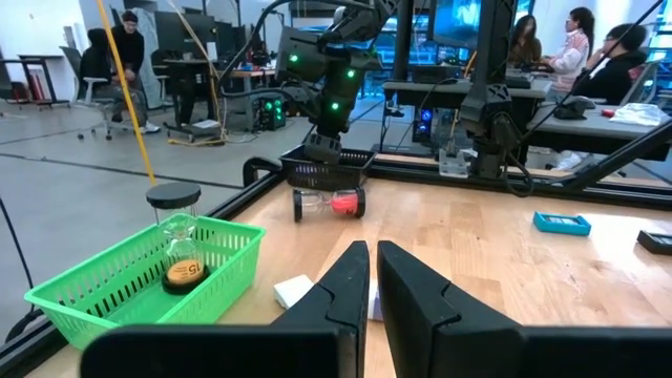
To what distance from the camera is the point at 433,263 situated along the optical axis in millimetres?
390

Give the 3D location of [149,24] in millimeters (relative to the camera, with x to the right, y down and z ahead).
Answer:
(-2050, -1820, 3652)

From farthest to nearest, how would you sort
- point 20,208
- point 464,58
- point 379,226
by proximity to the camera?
point 20,208, point 464,58, point 379,226

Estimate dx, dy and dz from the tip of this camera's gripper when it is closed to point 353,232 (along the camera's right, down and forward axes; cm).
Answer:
(0.9, 3.4, 34.4)

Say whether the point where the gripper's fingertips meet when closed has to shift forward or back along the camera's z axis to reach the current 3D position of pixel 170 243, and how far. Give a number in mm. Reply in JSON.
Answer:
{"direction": "forward", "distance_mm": 212}

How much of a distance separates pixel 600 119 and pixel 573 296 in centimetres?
81.6

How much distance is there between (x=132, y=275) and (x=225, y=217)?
0.163 metres

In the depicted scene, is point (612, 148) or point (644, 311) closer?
point (644, 311)

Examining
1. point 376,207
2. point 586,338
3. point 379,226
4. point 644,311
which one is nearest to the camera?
point 586,338

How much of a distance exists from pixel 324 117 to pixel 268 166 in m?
0.158

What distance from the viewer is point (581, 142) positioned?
84.5 cm

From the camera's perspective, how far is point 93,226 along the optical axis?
2112 millimetres

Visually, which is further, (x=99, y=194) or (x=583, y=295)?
(x=99, y=194)

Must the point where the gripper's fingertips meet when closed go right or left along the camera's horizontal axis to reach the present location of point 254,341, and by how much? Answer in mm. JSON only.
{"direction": "left", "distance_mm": 19}

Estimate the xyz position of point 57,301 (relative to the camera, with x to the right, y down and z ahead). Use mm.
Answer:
(-213, 83, 255)

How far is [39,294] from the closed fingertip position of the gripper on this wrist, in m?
0.266

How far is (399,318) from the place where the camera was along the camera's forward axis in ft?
0.266

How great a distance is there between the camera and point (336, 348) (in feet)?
0.115

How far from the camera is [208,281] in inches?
10.39

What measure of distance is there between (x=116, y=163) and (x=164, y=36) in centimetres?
146.8

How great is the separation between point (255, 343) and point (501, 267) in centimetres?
40.5

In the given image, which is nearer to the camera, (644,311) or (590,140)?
(644,311)

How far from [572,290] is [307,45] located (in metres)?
0.431

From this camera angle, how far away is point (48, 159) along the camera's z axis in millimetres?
3347

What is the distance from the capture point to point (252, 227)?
12.97 inches

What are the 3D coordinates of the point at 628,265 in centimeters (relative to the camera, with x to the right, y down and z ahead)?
(33.7, 8.4, 39.1)

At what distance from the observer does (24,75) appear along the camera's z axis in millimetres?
4673
